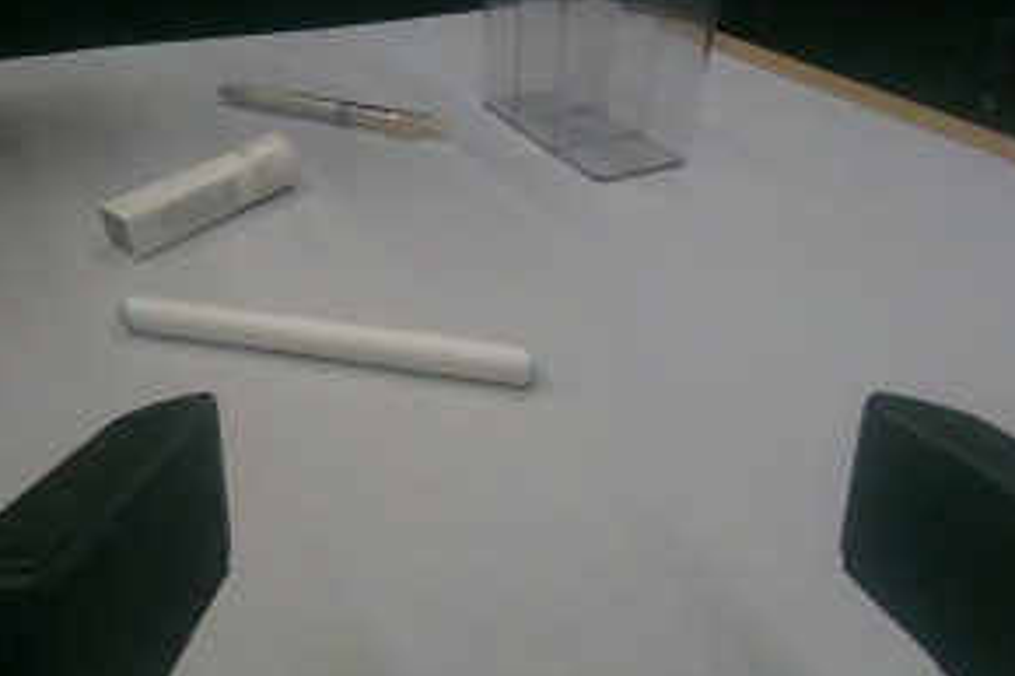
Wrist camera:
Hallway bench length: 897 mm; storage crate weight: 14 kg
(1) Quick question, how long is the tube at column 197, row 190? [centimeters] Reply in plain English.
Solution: I'd guess 9.1 centimeters.
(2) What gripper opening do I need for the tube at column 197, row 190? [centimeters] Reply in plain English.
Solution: I'd say 2.6 centimeters.
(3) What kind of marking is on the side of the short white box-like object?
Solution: Small, faint grey printing
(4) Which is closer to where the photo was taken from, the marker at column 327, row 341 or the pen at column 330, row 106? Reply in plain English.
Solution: Should be the marker.
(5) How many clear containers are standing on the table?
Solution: There is one clear container.
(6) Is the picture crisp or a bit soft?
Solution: A bit soft and grainy
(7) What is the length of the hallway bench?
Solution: The hallway bench is 897 mm long.
